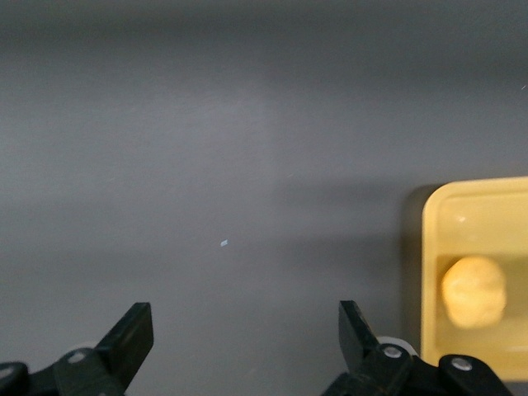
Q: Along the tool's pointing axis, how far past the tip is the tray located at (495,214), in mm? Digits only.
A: 213
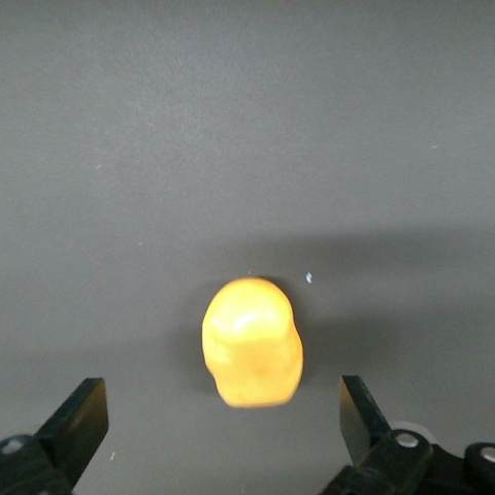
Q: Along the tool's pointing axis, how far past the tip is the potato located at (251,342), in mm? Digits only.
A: 54
